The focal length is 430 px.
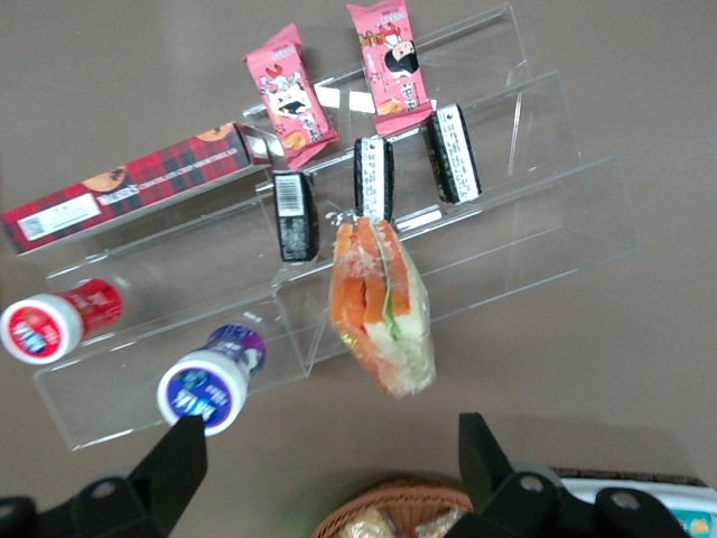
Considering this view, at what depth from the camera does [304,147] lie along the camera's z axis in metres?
0.420

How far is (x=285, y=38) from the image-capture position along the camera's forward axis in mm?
404

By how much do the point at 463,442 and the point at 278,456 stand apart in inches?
18.77

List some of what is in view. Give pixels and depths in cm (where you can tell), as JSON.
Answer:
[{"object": "clear stand", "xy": [527, 241]}, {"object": "sandwich", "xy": [382, 309], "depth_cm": 25.3}]

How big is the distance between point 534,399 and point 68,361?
497mm

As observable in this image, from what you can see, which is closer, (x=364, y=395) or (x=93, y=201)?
(x=93, y=201)

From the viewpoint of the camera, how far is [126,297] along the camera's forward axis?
0.507 metres

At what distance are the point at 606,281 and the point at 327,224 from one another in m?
0.325

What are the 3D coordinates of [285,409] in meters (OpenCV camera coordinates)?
(-0.097, 0.174, 0.535)

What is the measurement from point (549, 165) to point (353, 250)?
28.7 centimetres

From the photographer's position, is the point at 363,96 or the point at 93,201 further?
the point at 363,96

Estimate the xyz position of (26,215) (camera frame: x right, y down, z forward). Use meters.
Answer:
(-0.304, -0.049, 0.386)

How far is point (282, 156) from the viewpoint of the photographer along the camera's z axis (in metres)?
0.464

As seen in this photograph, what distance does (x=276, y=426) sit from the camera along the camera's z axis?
0.540 m

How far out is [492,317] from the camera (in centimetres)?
50.5

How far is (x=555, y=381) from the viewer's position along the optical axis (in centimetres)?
51.7

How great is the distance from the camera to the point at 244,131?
0.386 metres
